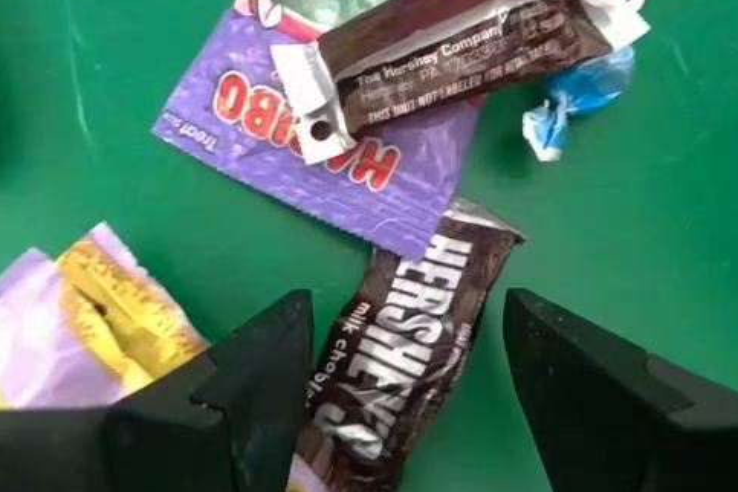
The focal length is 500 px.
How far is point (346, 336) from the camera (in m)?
0.109
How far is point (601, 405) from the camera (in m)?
0.072
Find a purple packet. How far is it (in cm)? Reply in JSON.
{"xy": [379, 190], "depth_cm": 11.5}
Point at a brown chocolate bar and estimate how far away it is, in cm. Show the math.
Location: (405, 327)
Opposite edges: (337, 318), (455, 380)
Size in the image = √((455 − 337)² + (380 − 318)²) = 133 px
True size ≈ 2.8 cm
Distance = focal length × true size ÷ size in the image = 500 × 2.8 ÷ 133 = 10.5 cm
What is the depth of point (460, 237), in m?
0.111
